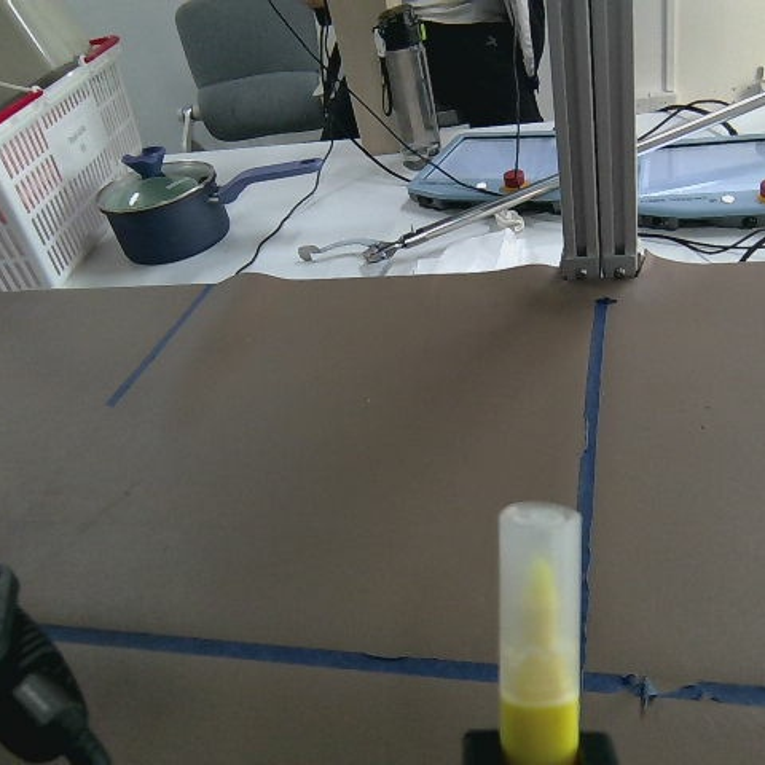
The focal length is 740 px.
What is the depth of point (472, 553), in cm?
43.6
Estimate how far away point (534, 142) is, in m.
1.138
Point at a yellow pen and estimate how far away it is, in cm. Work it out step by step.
Position in the image: (541, 533)
Edge pixels: (501, 633), (579, 633)
Span in the image = 579 - 501 = 78 px
Real span ≈ 1.5 cm
Distance from the camera = focal length · real span / span in the image = 740 · 1.5 / 78 = 14.2 cm
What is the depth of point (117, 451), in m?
0.563
